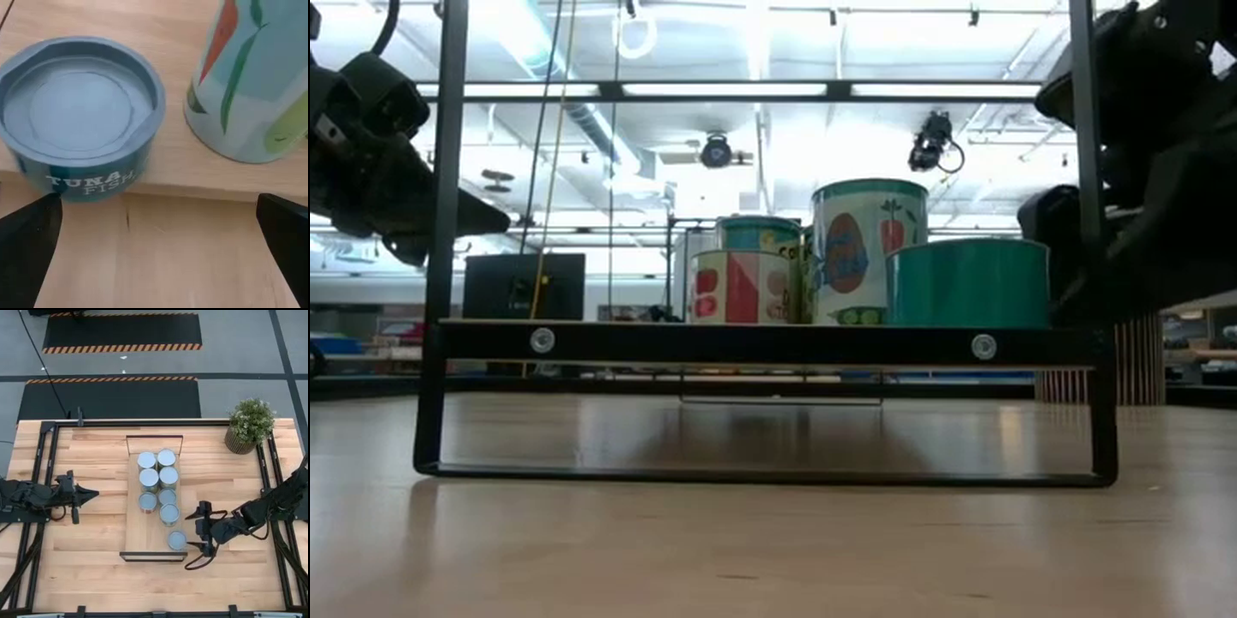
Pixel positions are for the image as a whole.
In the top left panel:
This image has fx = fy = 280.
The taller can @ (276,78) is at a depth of 9.8 cm.
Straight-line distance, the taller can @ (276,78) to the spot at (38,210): 9.1 cm.
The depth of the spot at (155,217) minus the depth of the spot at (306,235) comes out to 8.0 cm.
